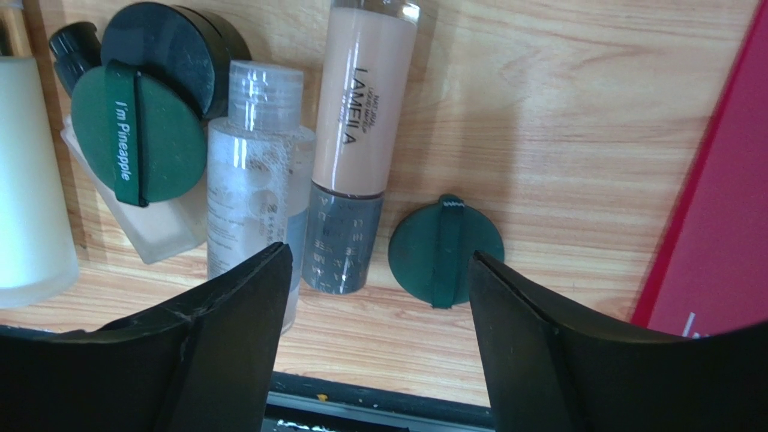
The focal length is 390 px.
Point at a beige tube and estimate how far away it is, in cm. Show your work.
Position in the image: (360, 126)
Edge pixels: (316, 138), (392, 150)
Apparent size = √((392 - 316)² + (150 - 138)²) = 77 px
Actual size ≈ 2.9 cm
Distance from the camera = focal length · actual size / apparent size = 390 · 2.9 / 77 = 14.7 cm
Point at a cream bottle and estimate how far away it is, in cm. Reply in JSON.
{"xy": [27, 180], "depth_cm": 17.1}
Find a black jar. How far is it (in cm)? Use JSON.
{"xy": [180, 41], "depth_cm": 13.3}
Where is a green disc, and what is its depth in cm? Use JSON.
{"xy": [135, 135], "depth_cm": 13.7}
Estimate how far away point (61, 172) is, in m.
0.197
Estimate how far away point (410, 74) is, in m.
0.158
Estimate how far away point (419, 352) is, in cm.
20.8
